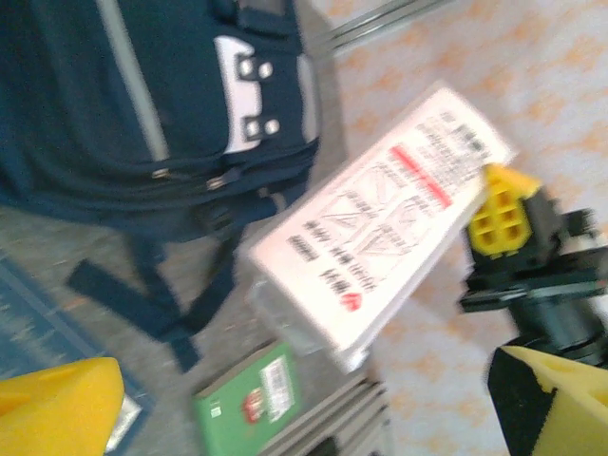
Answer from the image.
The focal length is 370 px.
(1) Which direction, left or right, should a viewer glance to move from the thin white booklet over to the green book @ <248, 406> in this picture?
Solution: Left
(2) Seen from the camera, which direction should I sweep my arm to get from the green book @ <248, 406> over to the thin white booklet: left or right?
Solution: Right
